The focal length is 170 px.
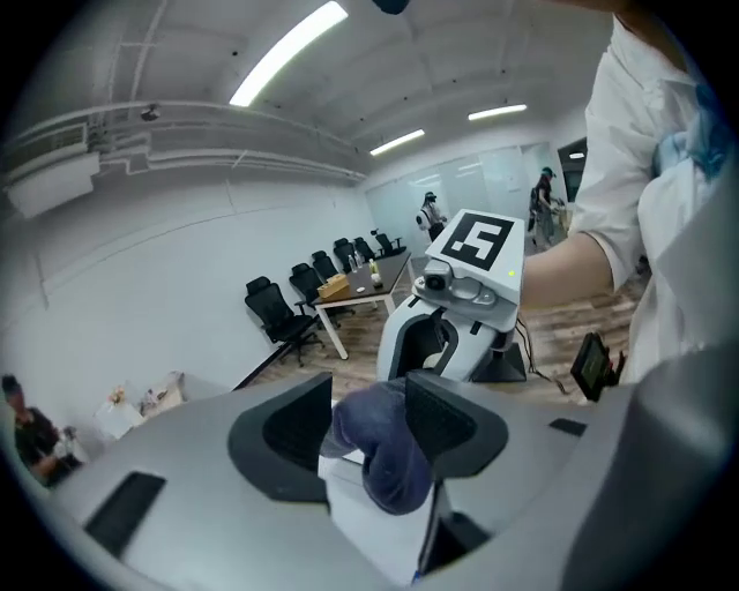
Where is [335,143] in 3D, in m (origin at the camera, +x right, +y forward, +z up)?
(-0.782, 3.306, 3.465)

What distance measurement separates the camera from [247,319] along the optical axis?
2.07 m

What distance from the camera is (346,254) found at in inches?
148.81

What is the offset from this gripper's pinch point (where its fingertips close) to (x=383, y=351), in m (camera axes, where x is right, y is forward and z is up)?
(0.006, 0.053, -0.004)

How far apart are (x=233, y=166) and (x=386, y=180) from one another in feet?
12.63

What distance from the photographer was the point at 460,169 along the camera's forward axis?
3.51 meters

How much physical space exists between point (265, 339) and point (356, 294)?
172.2 centimetres

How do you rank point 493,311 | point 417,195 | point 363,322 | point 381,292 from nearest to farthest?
point 493,311 → point 381,292 → point 363,322 → point 417,195

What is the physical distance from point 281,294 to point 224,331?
0.90 m

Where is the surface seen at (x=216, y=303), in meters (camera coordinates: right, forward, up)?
(-1.884, 1.752, -0.136)

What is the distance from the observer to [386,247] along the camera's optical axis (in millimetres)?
4784

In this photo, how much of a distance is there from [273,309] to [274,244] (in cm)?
109.5

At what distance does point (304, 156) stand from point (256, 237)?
6.689 feet

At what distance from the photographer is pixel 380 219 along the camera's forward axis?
4998 millimetres

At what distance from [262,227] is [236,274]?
857mm

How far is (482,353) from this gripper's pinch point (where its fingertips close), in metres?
0.08

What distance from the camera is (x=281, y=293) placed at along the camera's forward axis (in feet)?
7.67

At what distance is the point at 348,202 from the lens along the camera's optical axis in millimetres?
4391

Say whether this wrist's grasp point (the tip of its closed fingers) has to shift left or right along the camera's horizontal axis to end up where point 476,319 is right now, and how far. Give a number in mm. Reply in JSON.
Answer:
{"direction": "right", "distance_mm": 82}

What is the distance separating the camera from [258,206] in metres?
2.32

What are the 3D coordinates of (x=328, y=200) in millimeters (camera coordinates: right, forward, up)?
(-946, 3750, 2150)

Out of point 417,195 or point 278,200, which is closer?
point 278,200

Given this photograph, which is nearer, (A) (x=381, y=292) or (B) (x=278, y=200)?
(A) (x=381, y=292)

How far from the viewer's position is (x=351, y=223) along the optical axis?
4.42m

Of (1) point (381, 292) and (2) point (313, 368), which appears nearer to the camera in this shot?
(1) point (381, 292)

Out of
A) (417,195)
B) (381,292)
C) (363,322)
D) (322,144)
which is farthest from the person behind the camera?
(417,195)

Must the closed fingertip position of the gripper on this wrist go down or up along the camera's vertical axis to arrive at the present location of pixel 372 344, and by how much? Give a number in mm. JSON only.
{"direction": "down", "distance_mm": 562}
